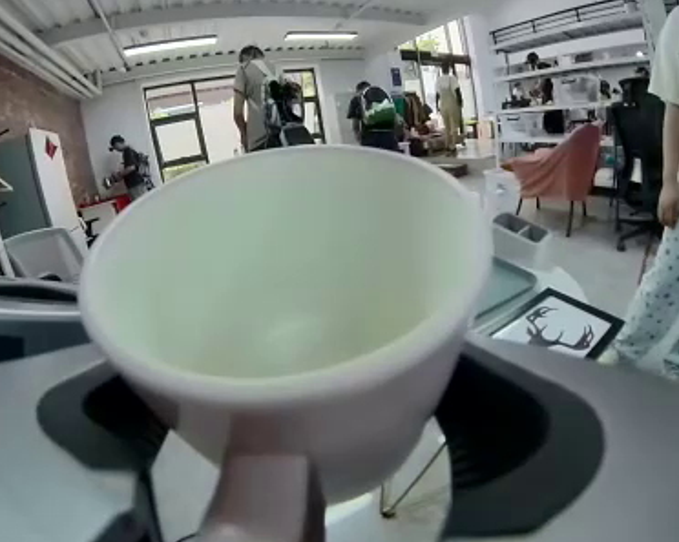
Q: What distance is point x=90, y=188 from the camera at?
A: 10.0 feet
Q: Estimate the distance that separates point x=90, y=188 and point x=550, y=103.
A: 20.6 feet
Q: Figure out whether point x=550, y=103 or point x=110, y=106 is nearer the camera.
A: Point x=550, y=103
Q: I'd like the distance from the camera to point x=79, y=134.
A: 8.9 feet
